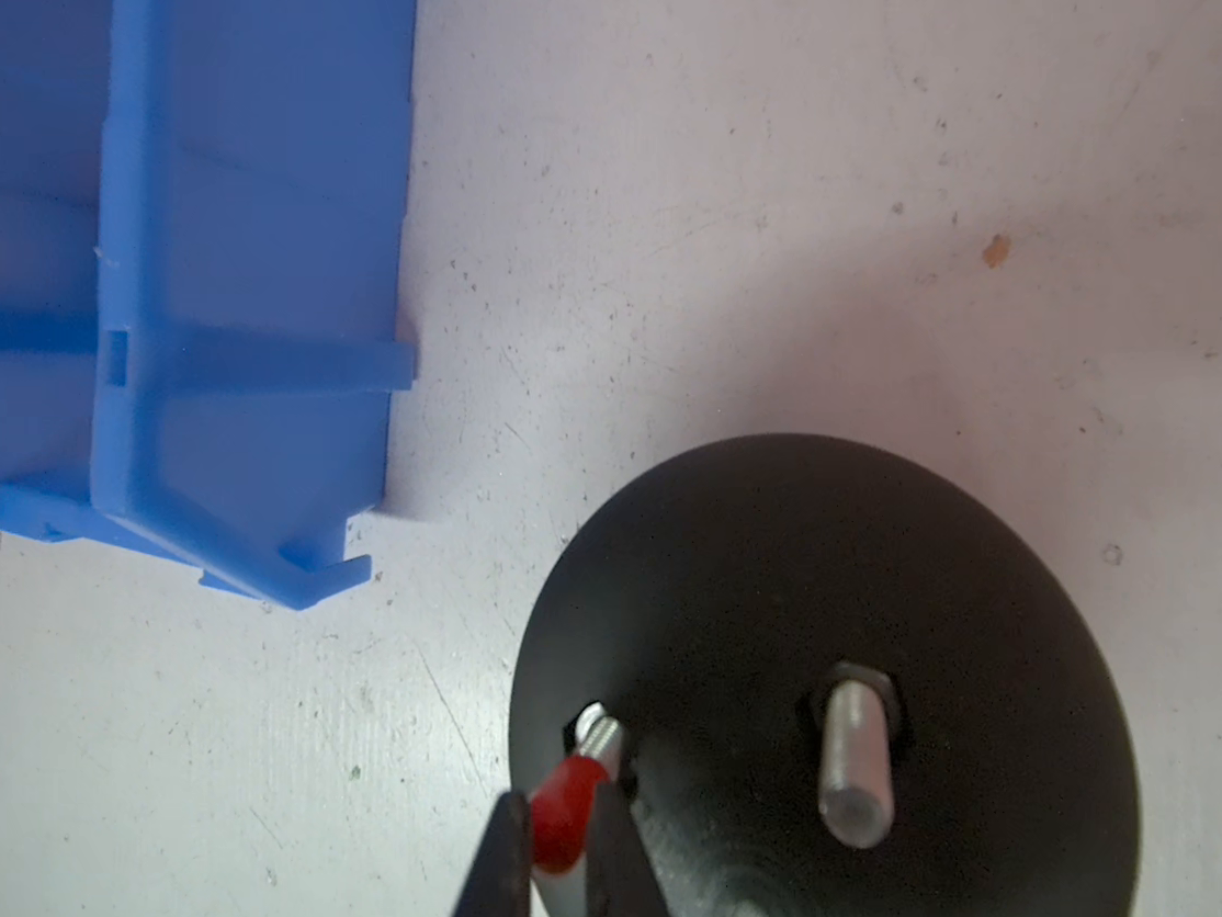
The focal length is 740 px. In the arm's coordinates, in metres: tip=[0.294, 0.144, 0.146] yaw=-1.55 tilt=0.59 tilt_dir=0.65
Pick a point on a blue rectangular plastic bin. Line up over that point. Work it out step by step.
Blue rectangular plastic bin: pixel (160, 355)
Where the gripper would land: (619, 761)
Gap right in the image: about -0.113 m
Gap up in the image: about 0.059 m
Image right, in the arm's axes = (cos(yaw), sin(yaw)) = (cos(-1.55), sin(-1.55)) = (0.021, -1.000)
Image up, in the arm's axes = (-sin(yaw), cos(yaw)) = (1.000, 0.021)
Move = gap right * image right + gap up * image up = -0.113 * (0.021, -1.000) + 0.059 * (1.000, 0.021) = (0.057, 0.114) m
Target = tip + move = (0.294, 0.144) + (0.057, 0.114) = (0.351, 0.258) m
Length of the move = sqrt(0.057^2 + 0.114^2) = 0.127 m
Lined up before the move (within 0.02 m)? 0.127 >= 0.02, so no
